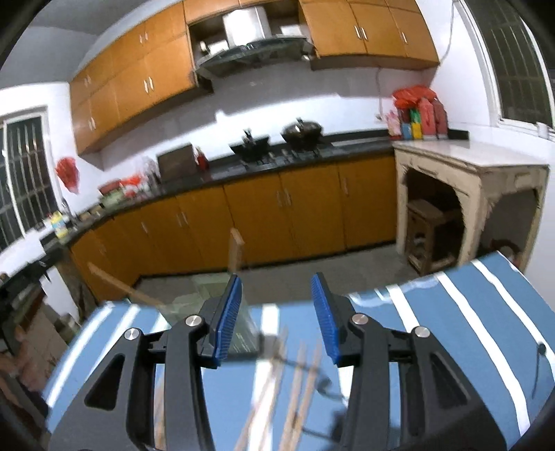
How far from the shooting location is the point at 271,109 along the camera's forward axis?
5.403 feet

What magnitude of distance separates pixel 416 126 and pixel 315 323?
182.0cm

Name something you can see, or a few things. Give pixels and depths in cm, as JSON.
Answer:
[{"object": "wooden utensil handle", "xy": [236, 251], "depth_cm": 158.5}, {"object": "basket", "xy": [246, 336], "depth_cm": 29.7}]

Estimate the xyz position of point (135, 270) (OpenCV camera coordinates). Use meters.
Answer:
(-1.375, 0.439, 1.723)

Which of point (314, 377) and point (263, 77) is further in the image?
point (263, 77)

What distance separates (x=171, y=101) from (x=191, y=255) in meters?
1.305

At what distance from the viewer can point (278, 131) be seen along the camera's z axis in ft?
5.654

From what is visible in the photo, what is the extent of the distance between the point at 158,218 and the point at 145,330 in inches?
50.74

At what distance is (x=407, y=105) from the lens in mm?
1385

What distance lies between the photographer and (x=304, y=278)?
1437mm

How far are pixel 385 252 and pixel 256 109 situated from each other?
156.5 centimetres

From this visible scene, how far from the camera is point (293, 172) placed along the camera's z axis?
131.4 cm

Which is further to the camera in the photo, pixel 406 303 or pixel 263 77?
pixel 263 77

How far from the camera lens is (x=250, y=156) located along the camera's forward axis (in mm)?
1492

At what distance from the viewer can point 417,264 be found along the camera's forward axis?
1.153 meters

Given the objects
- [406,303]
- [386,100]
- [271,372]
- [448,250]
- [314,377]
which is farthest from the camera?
[386,100]

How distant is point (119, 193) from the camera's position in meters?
1.778

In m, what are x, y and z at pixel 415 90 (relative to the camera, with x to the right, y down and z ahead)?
(1.217, -1.188, 1.315)
